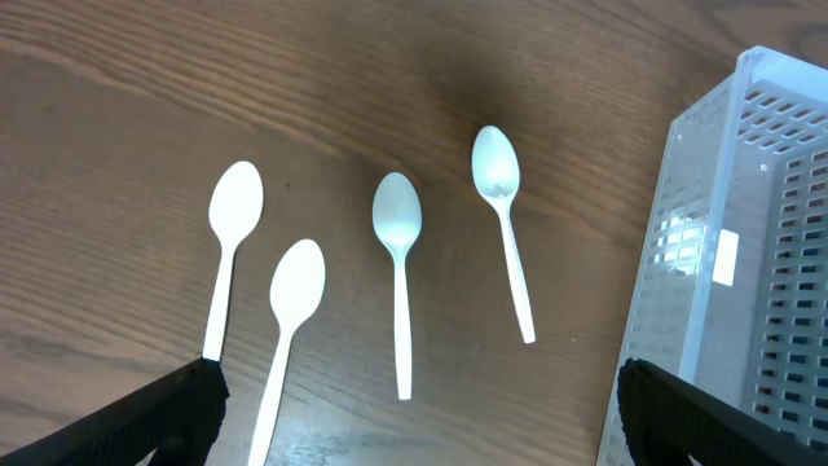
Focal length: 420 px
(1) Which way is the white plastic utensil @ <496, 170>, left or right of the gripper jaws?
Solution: right
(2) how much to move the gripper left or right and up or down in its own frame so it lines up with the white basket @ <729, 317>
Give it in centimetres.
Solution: right: 25.2cm, then down: 13.6cm
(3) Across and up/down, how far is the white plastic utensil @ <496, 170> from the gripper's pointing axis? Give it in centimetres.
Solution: right: 6.2cm, then down: 2.8cm
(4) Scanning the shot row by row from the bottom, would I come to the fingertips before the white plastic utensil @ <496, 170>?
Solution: yes
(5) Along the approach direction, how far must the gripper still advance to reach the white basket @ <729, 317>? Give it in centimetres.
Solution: 20.1cm
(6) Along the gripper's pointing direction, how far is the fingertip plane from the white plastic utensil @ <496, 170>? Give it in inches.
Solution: 9.7in
